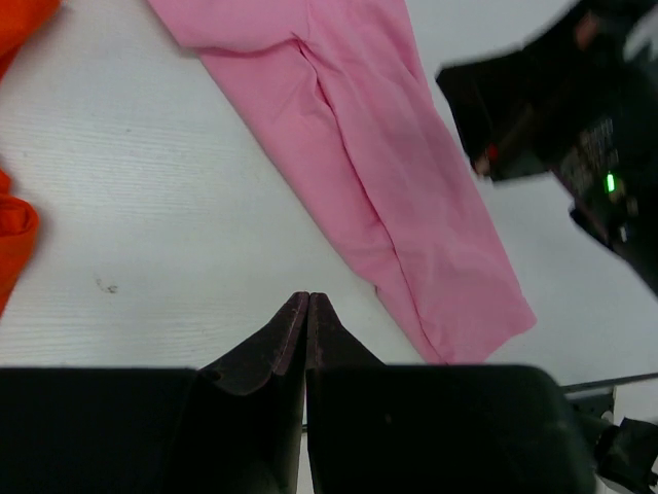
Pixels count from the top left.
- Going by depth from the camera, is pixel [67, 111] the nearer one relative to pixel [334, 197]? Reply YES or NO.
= YES
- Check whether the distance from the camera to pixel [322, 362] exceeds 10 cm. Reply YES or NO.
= NO
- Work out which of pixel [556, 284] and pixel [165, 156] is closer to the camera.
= pixel [165, 156]
